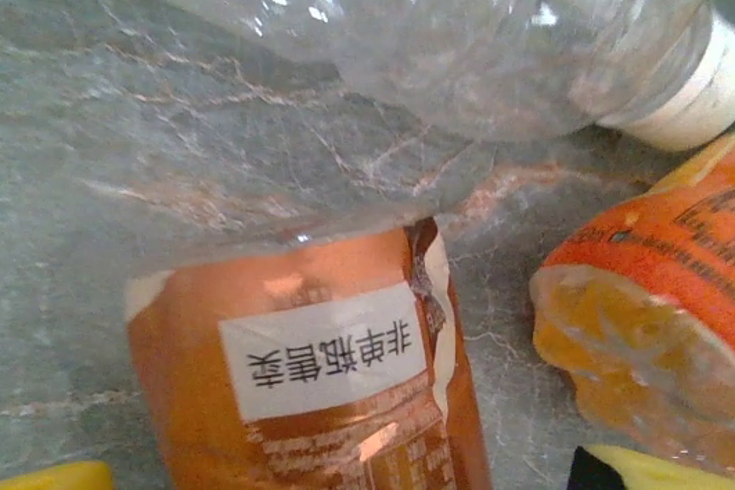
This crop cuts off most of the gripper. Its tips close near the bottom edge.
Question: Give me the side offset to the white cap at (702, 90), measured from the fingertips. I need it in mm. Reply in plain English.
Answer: Taken left-right from the claw, the white cap at (702, 90) is located 79 millimeters to the right.

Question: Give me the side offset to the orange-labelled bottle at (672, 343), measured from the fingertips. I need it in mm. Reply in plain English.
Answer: Taken left-right from the claw, the orange-labelled bottle at (672, 343) is located 59 millimeters to the right.

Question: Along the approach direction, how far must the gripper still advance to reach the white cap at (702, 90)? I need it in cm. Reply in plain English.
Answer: In the gripper's forward direction, the gap from the tips to the white cap at (702, 90) measures 5.6 centimeters.

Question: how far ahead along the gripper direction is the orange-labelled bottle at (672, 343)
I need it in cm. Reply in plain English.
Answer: Looking down the gripper's axis, the fingertips are behind the orange-labelled bottle at (672, 343) by 1.3 centimeters.

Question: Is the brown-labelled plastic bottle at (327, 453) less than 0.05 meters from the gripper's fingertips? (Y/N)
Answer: Y

